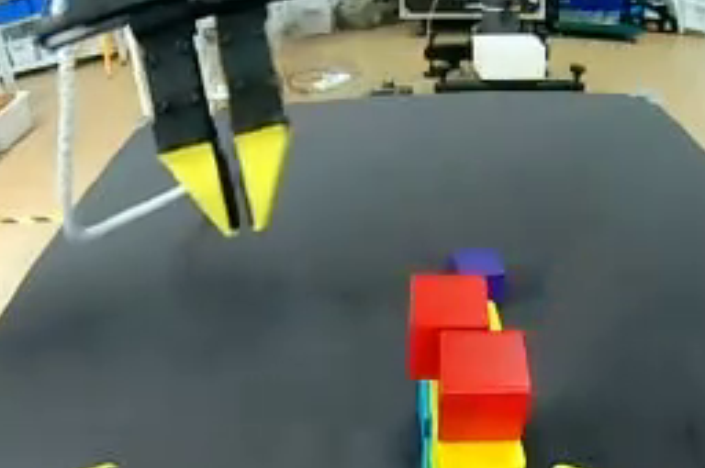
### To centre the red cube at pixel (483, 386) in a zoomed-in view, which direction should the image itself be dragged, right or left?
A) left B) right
A)

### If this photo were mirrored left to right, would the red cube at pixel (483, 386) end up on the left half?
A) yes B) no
A)

